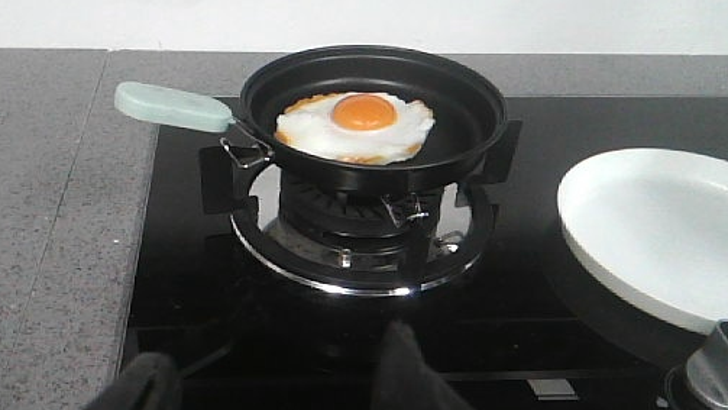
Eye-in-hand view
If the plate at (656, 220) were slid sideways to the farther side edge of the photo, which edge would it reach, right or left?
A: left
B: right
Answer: A
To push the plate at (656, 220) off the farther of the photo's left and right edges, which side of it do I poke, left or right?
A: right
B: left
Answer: A
